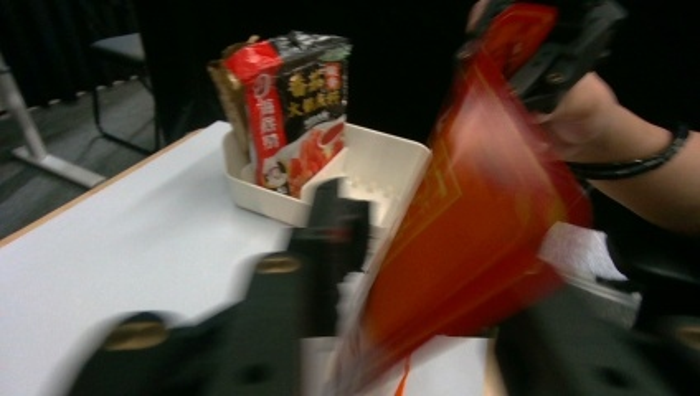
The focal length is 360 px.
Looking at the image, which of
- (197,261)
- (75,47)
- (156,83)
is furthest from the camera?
(75,47)

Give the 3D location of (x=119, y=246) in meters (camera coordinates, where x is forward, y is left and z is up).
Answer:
(0.394, 0.255, -0.053)

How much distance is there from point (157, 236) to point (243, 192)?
109 millimetres

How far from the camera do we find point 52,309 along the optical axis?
0.325 metres

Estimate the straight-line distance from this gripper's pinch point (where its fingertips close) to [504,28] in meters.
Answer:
0.156

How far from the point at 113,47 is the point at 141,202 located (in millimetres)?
1482

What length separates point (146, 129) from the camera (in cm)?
189.8

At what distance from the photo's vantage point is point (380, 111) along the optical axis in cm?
76.5

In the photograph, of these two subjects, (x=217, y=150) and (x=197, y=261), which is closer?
(x=197, y=261)

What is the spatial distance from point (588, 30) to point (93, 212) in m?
0.517

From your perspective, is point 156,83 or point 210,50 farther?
point 156,83

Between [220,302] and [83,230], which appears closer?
[220,302]

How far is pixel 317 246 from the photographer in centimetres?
8.5

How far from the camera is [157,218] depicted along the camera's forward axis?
0.436 metres

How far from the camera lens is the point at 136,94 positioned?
2.244 metres

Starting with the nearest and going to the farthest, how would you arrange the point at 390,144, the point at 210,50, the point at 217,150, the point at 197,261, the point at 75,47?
the point at 197,261 → the point at 390,144 → the point at 217,150 → the point at 210,50 → the point at 75,47

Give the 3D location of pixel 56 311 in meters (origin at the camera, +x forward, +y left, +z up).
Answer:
(0.324, 0.267, -0.103)

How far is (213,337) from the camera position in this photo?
64 millimetres

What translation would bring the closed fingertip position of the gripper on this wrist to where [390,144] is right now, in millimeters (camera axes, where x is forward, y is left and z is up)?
(364, -44, 79)

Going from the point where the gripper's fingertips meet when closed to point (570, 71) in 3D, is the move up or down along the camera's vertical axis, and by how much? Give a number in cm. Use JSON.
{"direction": "up", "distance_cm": 7.4}

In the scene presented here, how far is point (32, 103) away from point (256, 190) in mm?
2317

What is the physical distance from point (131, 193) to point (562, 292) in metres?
0.521

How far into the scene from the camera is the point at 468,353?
1.091ft

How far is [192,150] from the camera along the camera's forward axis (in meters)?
0.569

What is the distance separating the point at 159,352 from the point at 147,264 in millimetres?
371

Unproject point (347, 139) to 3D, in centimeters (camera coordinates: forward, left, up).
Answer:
(50.1, 0.4, 8.3)

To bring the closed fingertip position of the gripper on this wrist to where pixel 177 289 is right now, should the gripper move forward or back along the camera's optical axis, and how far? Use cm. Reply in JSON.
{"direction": "forward", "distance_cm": 24.4}
